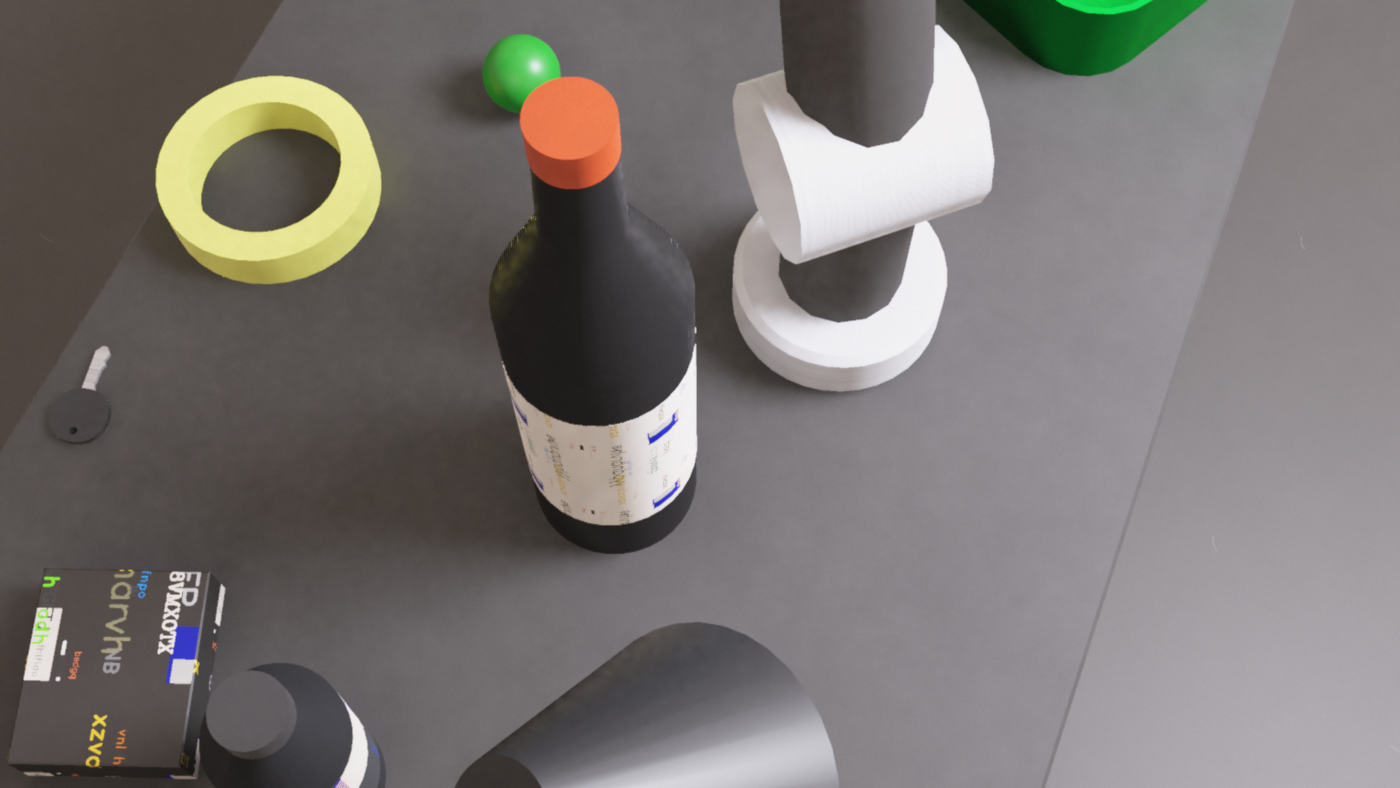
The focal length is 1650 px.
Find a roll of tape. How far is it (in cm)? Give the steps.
Position in the image: (243, 120)
Endpoints: (170, 222), (369, 137)
Size in the image = √((369 - 170)² + (222 - 137)²) = 216 px
Actual size ≈ 10.5 cm
Distance from the camera = focal length · actual size / size in the image = 1650 · 10.5 / 216 = 80.2 cm
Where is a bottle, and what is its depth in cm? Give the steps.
Position in the image: (596, 334)
Endpoints: (491, 317), (694, 313)
Size in the image = √((694 - 491)² + (317 - 313)²) = 203 px
Actual size ≈ 7.3 cm
Distance from the camera = focal length · actual size / size in the image = 1650 · 7.3 / 203 = 59.3 cm
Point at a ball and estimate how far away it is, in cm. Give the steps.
Position in the image: (518, 70)
Endpoints: (489, 94), (546, 44)
Size in the image = √((546 - 489)² + (94 - 44)²) = 76 px
Actual size ≈ 3.8 cm
Distance from the camera = focal length · actual size / size in the image = 1650 · 3.8 / 76 = 82.5 cm
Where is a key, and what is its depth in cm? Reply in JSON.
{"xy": [83, 407], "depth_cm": 79.0}
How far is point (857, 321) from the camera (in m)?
0.77
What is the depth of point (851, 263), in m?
0.72
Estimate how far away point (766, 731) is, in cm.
48.9
